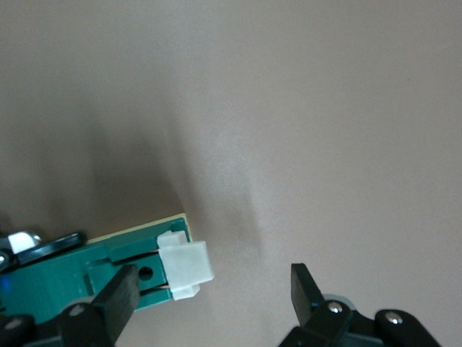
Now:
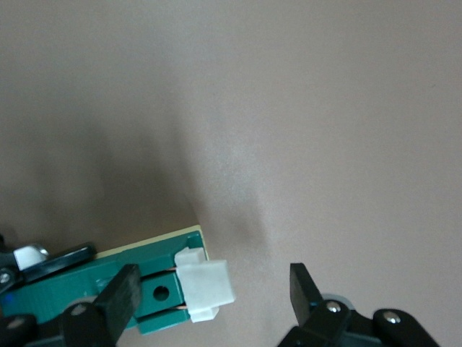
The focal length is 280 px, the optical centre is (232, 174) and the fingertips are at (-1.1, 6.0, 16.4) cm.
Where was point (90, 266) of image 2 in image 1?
[80, 250]
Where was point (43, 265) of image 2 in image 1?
[36, 249]
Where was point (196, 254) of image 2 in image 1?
[177, 236]
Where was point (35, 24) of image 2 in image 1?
[27, 25]
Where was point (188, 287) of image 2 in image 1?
[169, 267]
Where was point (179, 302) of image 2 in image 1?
[162, 282]
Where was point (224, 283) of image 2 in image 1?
[203, 262]
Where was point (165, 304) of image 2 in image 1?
[149, 284]
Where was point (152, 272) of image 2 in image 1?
[137, 254]
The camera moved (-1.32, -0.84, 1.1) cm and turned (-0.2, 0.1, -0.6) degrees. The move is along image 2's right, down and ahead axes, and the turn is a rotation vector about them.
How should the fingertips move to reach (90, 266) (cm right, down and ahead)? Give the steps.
Match in image 1: (80, 250)
Lens distortion: small
Corrected for the turn = (80, 250) rotated by (0.2, -0.1, 0.6) degrees = (79, 247)
Parallax in y = 247 - 266 = -19 px
Pixels from centre = 247 - 174 = 73 px
Depth = (focal length · move down - pixels from centre · move ahead) / parallax = (280 · (-0.84) - 73 · 1.1) / (-19) = (-235.2 - 80.3) / (-19) = -315.5 / (-19) = 16.6 cm
Right of the camera = (x - centre x) · depth / focal length = (90 - 232) · 16.6 / 280 = -8.4 cm
Down from the camera = (y - centre y) · depth / focal length = (266 - 174) · 16.6 / 280 = 5.5 cm
From the fingertips = (right, down, depth) - fingertips = (-8.4, 5.5, 16.6) - (-1.1, 6.0, 16.4) = (-7.3, -0.5, 0.2) cm
Between the fingers? no
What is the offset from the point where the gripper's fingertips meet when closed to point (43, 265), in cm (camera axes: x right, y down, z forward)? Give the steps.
Match in image 1: (36, 249)
Lens distortion: small
Corrected for the turn = (36, 249) rotated by (0.2, -0.1, 0.6) degrees = (35, 246)
Parallax in y = 246 - 265 = -19 px
Pixels from centre = 246 - 174 = 72 px
Depth = (focal length · move down - pixels from centre · move ahead) / parallax = (280 · (-0.84) - 72 · 1.1) / (-19) = (-235.2 - 79.2) / (-19) = -314.4 / (-19) = 16.5 cm
Right of the camera ≈ -11.3 cm
Down from the camera ≈ 5.4 cm
From the fingertips = (right, down, depth) - fingertips = (-11.3, 5.4, 16.5) - (-1.1, 6.0, 16.4) = (-10.2, -0.6, 0.1) cm
Between the fingers? no
